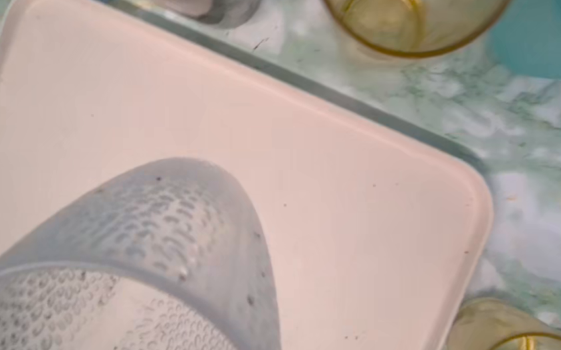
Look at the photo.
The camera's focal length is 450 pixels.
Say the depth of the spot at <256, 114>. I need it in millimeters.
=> 322 millimetres
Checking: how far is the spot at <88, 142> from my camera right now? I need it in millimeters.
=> 338 millimetres
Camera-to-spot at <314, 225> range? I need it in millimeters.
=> 324 millimetres
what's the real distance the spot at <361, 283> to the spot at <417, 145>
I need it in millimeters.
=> 99 millimetres
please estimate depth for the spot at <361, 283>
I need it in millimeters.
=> 324 millimetres
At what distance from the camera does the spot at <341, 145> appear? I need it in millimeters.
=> 317 millimetres
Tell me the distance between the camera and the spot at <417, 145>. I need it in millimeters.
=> 303 millimetres
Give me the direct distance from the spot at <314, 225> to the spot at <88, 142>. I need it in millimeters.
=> 182 millimetres
